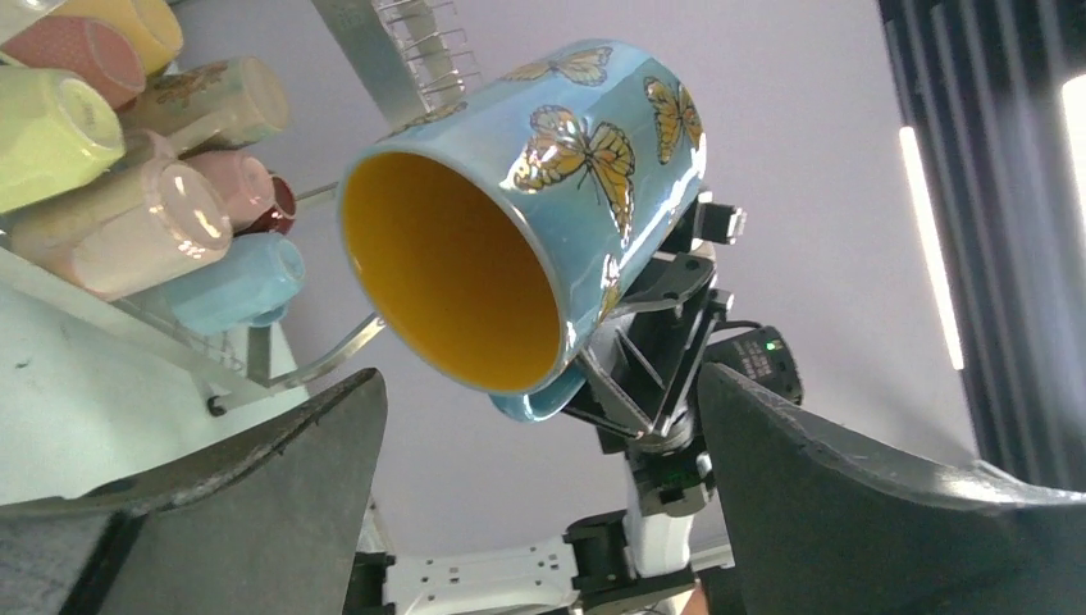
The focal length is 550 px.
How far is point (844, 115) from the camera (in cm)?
77.6
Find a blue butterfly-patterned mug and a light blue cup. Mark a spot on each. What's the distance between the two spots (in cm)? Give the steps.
Blue butterfly-patterned mug: at (514, 201), depth ≈ 13.1 cm
Light blue cup: at (236, 294), depth ≈ 52.2 cm
Offset in the image plane ≈ 28.8 cm
Depth offset = 52.2 - 13.1 = 39.1 cm
Distance = √(offset in the image plane² + depth offset²) = √(28.8² + 39.1²) = 48.6 cm
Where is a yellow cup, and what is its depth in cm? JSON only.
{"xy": [153, 28], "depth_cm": 46.4}
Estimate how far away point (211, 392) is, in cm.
61.1
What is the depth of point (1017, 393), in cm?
236.5
